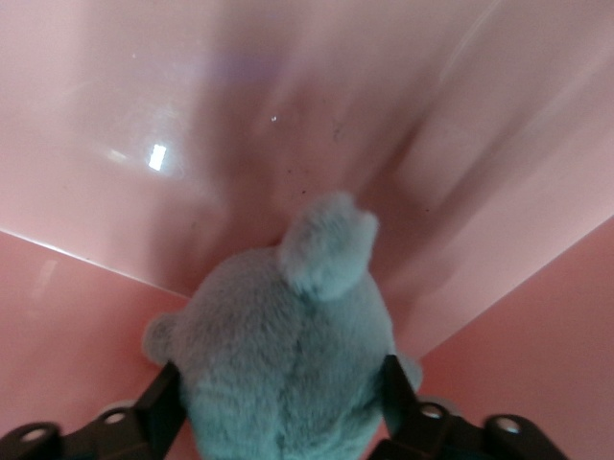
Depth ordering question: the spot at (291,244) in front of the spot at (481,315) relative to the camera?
yep

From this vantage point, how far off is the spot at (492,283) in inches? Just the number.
7.8

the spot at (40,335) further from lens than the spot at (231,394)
yep

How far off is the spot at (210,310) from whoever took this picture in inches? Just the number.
5.3

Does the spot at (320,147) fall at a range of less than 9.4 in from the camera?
yep

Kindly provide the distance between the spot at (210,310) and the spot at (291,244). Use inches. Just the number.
1.5

